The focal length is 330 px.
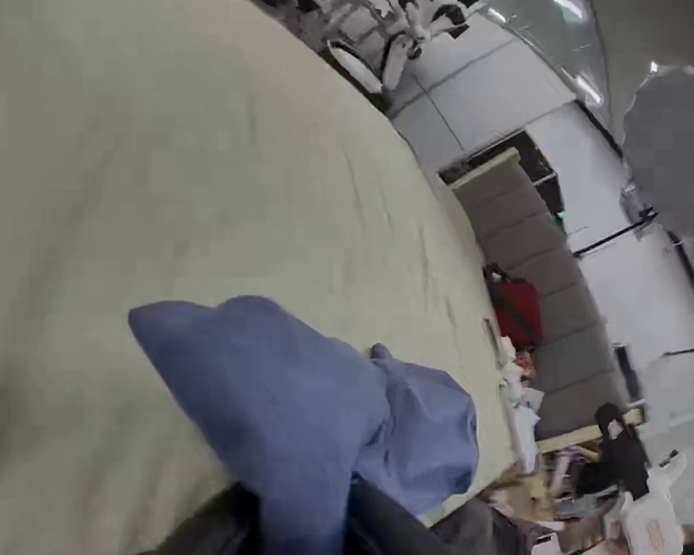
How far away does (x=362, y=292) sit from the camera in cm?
39.6

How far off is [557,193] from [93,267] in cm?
504.8

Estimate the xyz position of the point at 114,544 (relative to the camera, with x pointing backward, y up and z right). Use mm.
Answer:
(-98, -135, -116)

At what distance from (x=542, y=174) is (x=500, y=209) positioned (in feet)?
10.976

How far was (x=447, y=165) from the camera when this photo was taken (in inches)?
114.34

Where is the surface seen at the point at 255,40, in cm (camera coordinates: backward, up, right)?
(-55.6, 50.3, -16.9)

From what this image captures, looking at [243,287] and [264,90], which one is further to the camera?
[264,90]

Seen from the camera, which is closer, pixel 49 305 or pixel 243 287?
pixel 49 305

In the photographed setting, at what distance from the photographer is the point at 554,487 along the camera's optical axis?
1864mm

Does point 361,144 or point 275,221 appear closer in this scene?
point 275,221

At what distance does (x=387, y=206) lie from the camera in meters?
0.620

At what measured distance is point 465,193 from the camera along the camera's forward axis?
1.438 metres

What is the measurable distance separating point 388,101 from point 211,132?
8.341 ft

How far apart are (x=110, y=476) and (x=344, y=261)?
32.6 centimetres

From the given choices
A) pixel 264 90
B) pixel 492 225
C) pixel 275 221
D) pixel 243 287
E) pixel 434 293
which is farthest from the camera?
pixel 492 225

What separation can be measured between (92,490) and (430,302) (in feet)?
1.801

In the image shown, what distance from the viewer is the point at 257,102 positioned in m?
0.415

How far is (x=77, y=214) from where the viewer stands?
0.532 ft

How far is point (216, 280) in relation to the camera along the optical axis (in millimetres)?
233

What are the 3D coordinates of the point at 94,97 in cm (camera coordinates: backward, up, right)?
(-20.3, 16.9, -21.1)

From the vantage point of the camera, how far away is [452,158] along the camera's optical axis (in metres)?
2.884

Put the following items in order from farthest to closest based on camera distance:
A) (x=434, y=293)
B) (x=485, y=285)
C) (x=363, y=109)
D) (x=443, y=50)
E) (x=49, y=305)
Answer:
(x=443, y=50) > (x=485, y=285) > (x=363, y=109) > (x=434, y=293) > (x=49, y=305)

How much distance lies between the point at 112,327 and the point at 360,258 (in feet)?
1.048
